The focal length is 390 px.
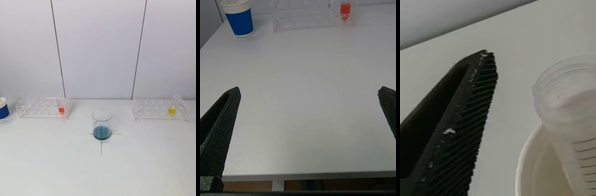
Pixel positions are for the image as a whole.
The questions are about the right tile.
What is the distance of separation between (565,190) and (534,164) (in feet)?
0.069

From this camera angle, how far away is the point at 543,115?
0.162 m

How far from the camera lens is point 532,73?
279 mm

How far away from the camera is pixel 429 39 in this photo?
0.314 m

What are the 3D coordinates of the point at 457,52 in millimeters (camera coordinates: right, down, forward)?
(-27, -34, 300)

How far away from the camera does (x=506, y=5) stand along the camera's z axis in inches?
12.63

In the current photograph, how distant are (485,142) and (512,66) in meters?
0.058

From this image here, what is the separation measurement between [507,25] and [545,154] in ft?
0.548

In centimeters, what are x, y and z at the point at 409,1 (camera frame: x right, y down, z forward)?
(-5.9, -6.7, 29.2)

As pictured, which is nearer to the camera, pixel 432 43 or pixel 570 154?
pixel 570 154

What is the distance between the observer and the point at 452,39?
1.010 ft

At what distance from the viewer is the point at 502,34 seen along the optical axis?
11.82 inches

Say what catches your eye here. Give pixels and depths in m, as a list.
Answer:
- empty tube (590, 142): 0.158 m

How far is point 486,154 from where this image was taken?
0.849 feet

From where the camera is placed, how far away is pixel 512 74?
0.281 metres

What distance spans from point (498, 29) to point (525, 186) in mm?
174
